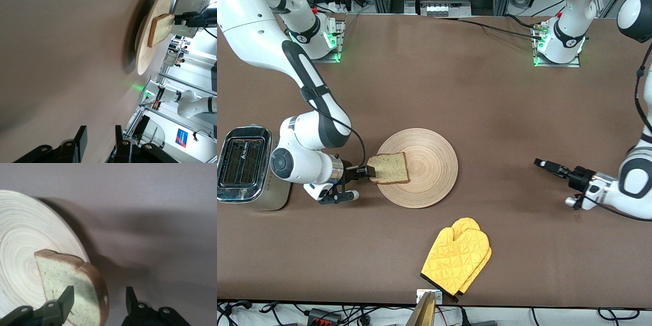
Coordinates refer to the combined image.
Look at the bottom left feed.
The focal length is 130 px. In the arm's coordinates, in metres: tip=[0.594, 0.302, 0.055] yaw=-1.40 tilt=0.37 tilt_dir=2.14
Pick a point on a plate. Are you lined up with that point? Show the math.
Plate: at (20, 247)
Where the gripper would land: (100, 292)
Offset right in the image ≈ -0.179 m
Offset up in the image ≈ 0.033 m
Image right, in the arm's axes = (cos(yaw), sin(yaw)) = (cos(-1.40), sin(-1.40)) = (0.170, -0.985)
Image up, in the arm's axes = (-sin(yaw), cos(yaw)) = (0.985, 0.170)
Move = offset right × image right + offset up × image up = -0.179 × (0.170, -0.985) + 0.033 × (0.985, 0.170) = (0.002, 0.182) m
Goal = tip + move = (0.594, 0.302) + (0.002, 0.182) = (0.596, 0.484) m
Distance to move = √(0.002² + 0.182²) = 0.182 m
Lined up (within 0.02 m)? 0.182 ≥ 0.02, so no
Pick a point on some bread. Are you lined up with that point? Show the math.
Bread: at (66, 276)
Where the gripper would land: (100, 292)
Offset right in the image ≈ -0.052 m
Offset up in the image ≈ 0.012 m
Image right, in the arm's axes = (cos(yaw), sin(yaw)) = (cos(-1.40), sin(-1.40)) = (0.170, -0.985)
Image up, in the arm's axes = (-sin(yaw), cos(yaw)) = (0.985, 0.170)
Move = offset right × image right + offset up × image up = -0.052 × (0.170, -0.985) + 0.012 × (0.985, 0.170) = (0.003, 0.053) m
Goal = tip + move = (0.594, 0.302) + (0.003, 0.053) = (0.597, 0.355) m
Distance to move = √(0.003² + 0.053²) = 0.053 m
Lined up (within 0.02 m)? 0.053 ≥ 0.02, so no
